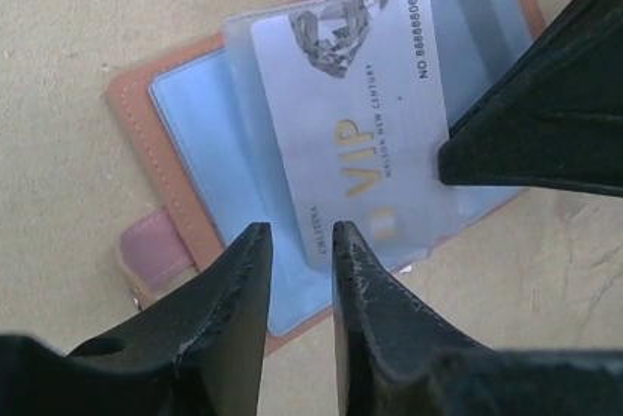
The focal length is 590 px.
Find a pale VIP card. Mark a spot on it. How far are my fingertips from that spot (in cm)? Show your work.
Where the fingertips would meet: at (300, 235), depth ≈ 14.8 cm
Pale VIP card: at (347, 65), depth ≈ 18.0 cm
Forward = object depth - fingertip depth = 18.0 - 14.8 = 3.2 cm
Right of the fingertips ≈ 1.3 cm
Down from the fingertips ≈ -4.7 cm
Distance = √(forward² + right² + down²) = √(3.2² + 1.3² + (-4.7)²) = 5.8 cm
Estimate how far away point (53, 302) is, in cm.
17.6
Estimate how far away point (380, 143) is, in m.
0.19
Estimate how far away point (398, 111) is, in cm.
18.5
